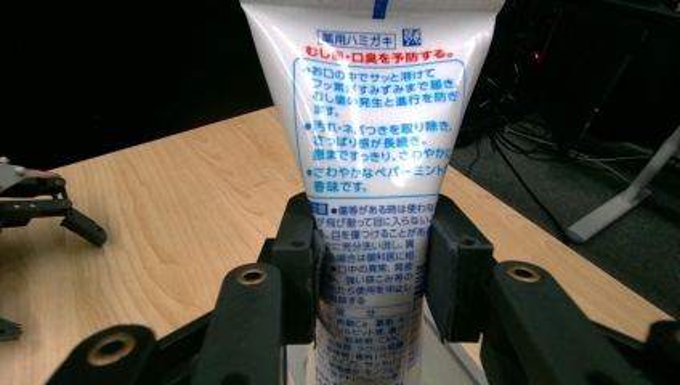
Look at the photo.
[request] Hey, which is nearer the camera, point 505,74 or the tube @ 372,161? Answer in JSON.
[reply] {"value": "tube @ 372,161"}
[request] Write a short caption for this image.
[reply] Toothpaste tube in a robot gripper
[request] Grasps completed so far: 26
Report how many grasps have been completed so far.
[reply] So far, 26 grasps have been completed.
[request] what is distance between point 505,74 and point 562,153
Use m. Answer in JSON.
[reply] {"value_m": 0.476}
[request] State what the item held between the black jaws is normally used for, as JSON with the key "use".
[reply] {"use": "cleaning teeth"}
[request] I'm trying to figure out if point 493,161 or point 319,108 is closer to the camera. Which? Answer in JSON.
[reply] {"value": "point 319,108"}
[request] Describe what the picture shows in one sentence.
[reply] A black gripper holds a white tube printed with blue and red Japanese text above a light wooden table, with cables on a dark floor in the background.
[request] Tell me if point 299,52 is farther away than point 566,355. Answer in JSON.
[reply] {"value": true}
